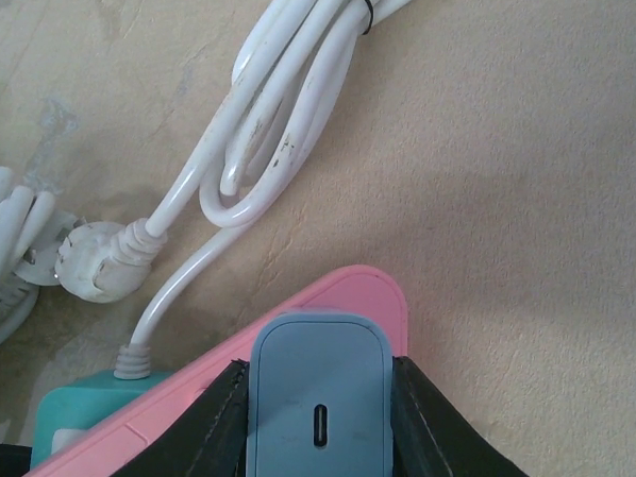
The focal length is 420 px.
Prompt: Let me know the depth of the surface at <384, 258>. (Unit: m) Reply in plain English.
Response: I'd estimate 0.155 m.

Prompt: Of the surface at <228, 225> and the surface at <122, 335>, which one is farther from the camera? Reply in plain English.
Response: That would be the surface at <122, 335>.

Prompt: checking depth order, the surface at <394, 475> or the surface at <447, 392> nearer the camera? Reply in plain English.
Response: The surface at <394, 475>, by the look of it.

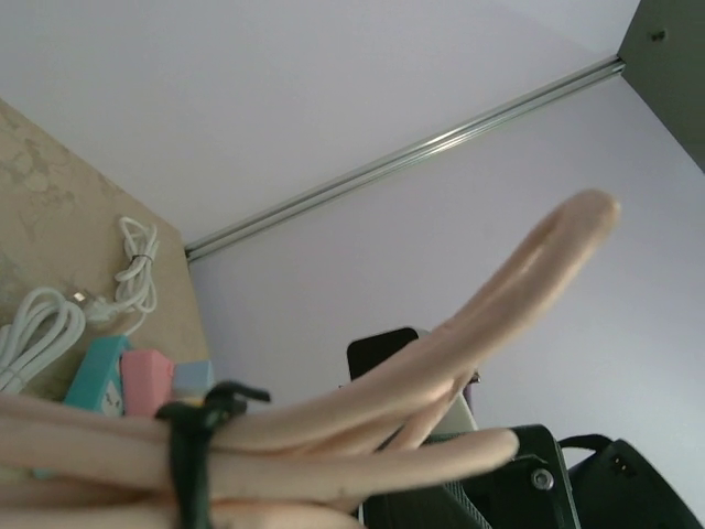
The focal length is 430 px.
Prompt: Let me know the depth of the surface at <628, 76>. (Unit: m) Reply in plain English.
Response: I'd estimate 0.865 m.

Prompt: Of the surface at <248, 267> and the surface at <58, 277>, which one is farther from the camera? Reply in plain English.
Response: That would be the surface at <248, 267>.

Prompt: checking depth order, the surface at <461, 78> or the surface at <194, 106> nearer the camera? Reply in plain English.
Response: The surface at <194, 106>, by the look of it.

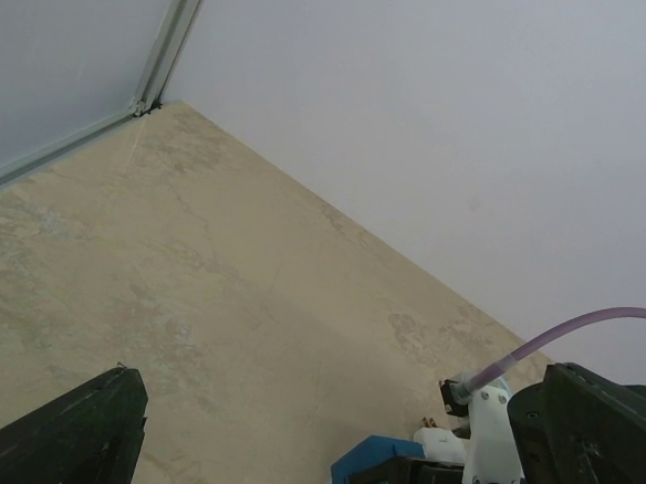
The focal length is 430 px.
Prompt: Let me know the depth of the surface at <574, 88>. (Unit: m) Reply in plain English.
Response: I'd estimate 0.567 m.

Prompt: checking depth order, the surface at <268, 195> or the surface at <194, 255> nearer the camera? Reply in plain English.
Response: The surface at <194, 255>, by the look of it.

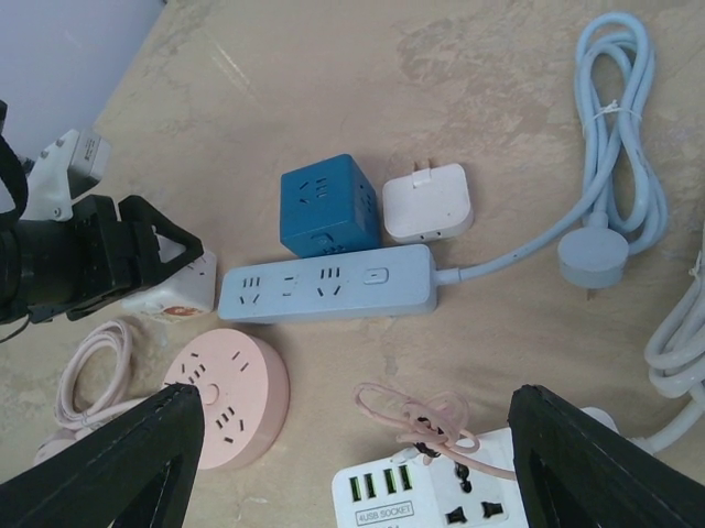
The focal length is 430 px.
Prompt: Let me know the depth of the surface at <34, 83>. (Unit: m) Reply in plain English.
Response: I'd estimate 0.579 m.

Prompt: checking depth order, the surface at <307, 375> or the surface at <102, 234> nearer the camera? Reply in plain English.
Response: The surface at <102, 234>, by the look of it.

